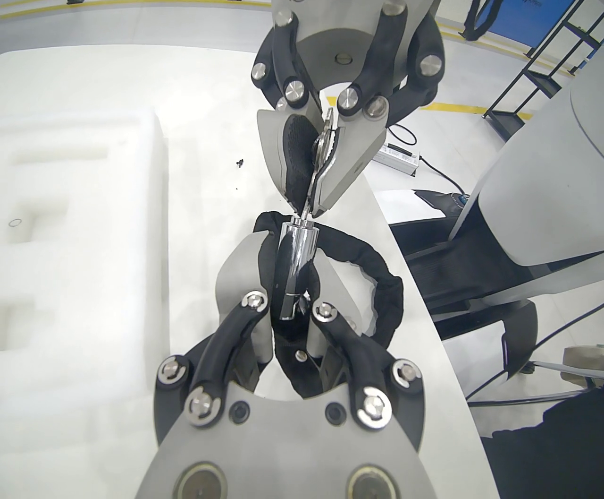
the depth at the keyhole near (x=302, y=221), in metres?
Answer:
Approximately 0.106 metres
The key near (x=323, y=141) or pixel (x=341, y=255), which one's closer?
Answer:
The key near (x=323, y=141)
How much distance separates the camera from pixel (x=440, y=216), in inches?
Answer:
Approximately 25.5 inches
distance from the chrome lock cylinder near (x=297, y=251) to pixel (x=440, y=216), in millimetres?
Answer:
Approximately 708 millimetres
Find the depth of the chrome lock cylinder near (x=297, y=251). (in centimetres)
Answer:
Approximately 10.5 centimetres
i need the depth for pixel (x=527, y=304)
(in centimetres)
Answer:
Approximately 57.2 centimetres
